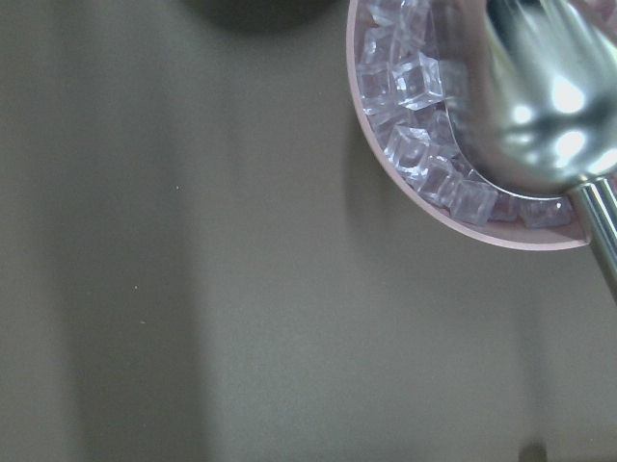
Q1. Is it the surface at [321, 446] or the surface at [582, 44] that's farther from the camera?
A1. surface at [321, 446]

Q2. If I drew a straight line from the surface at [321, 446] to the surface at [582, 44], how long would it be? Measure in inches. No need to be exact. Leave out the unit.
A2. 12

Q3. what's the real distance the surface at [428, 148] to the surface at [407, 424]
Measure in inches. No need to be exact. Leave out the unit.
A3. 8

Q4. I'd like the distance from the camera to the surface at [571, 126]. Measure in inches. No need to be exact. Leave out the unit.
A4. 8

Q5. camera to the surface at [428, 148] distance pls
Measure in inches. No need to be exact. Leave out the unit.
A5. 10

